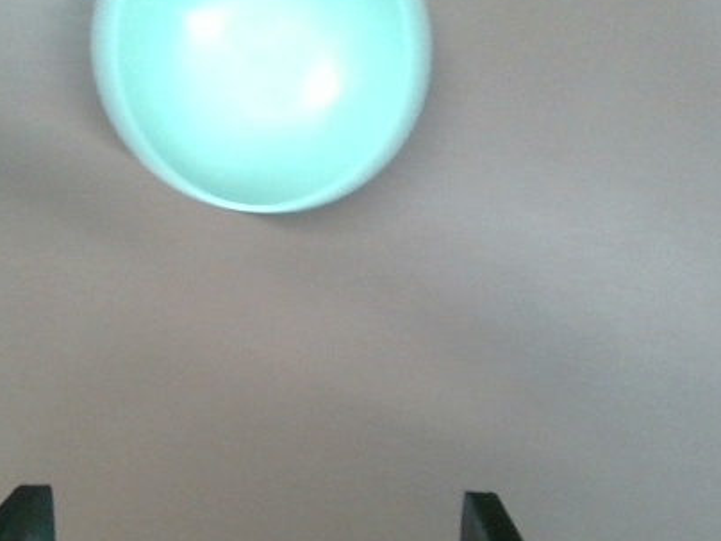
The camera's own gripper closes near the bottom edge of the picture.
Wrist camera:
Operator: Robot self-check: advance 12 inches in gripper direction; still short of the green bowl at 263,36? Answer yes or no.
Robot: no
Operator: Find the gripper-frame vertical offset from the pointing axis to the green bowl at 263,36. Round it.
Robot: 6 inches up
